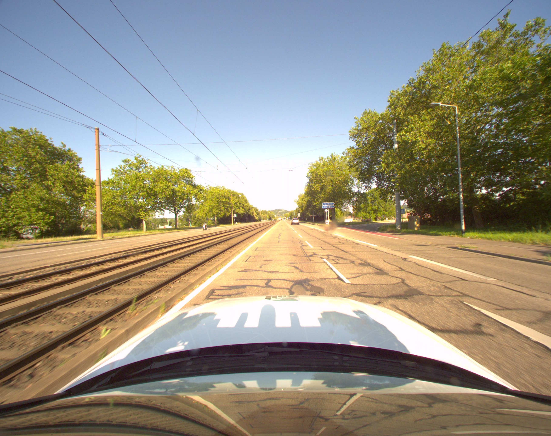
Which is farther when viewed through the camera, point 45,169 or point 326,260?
point 45,169

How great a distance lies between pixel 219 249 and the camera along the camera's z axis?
12.0m

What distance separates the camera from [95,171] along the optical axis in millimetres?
21947

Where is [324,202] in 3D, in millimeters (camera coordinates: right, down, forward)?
(10977, -3540, 50655)

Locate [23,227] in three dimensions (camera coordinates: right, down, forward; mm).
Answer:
(-33876, 1439, 27238)

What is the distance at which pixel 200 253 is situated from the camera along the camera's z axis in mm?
10684

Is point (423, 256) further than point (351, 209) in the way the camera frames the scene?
No

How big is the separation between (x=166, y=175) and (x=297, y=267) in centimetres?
4385

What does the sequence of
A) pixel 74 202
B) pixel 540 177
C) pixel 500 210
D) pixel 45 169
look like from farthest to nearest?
pixel 74 202
pixel 45 169
pixel 500 210
pixel 540 177

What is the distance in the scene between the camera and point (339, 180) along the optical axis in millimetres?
48622

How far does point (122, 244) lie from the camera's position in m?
16.2

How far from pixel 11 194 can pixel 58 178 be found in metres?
6.54

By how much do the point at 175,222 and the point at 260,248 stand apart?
40890mm

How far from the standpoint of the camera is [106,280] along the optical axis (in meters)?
5.96

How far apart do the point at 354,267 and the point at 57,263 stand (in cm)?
1198

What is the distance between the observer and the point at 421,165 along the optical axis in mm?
21982

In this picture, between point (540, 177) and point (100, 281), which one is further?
point (540, 177)

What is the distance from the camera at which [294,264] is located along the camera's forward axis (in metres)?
6.92

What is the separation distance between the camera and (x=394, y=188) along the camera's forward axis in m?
20.1

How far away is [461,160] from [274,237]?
16.0m

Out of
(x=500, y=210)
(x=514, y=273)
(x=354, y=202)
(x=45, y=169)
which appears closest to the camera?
(x=514, y=273)

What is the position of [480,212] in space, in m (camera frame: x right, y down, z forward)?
(20.63, -0.40, 21.12)

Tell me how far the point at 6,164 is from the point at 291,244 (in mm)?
40929
